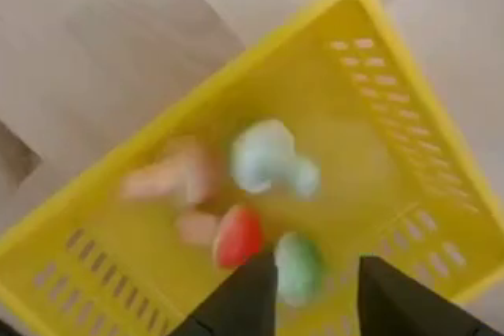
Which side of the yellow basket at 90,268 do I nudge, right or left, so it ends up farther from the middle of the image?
right
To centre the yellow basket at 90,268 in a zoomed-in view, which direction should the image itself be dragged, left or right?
right
